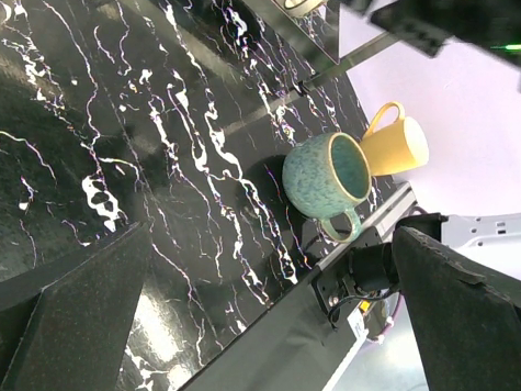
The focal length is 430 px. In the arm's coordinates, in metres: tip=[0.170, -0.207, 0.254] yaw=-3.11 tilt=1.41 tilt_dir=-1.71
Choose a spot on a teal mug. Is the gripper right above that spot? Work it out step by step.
Teal mug: at (327, 182)
Going straight down, the gripper lands at: (22, 312)
Offset right in the picture ≈ 0.271 m
Offset up in the picture ≈ 0.177 m
Picture right, in the arm's axes = (cos(yaw), sin(yaw)) = (cos(-3.11), sin(-3.11)) = (-1.000, -0.032)
Picture up, in the arm's axes = (-sin(yaw), cos(yaw)) = (0.032, -1.000)
Move = offset right · picture right + offset up · picture up = 0.271 · (-1.000, -0.032) + 0.177 · (0.032, -1.000) = (-0.265, -0.186) m
Target = tip + move = (0.170, -0.207) + (-0.265, -0.186) = (-0.095, -0.393) m
Distance to move = √((-0.265)² + (-0.186)²) = 0.324 m
Lined up (within 0.02 m)? 0.324 ≥ 0.02, so no
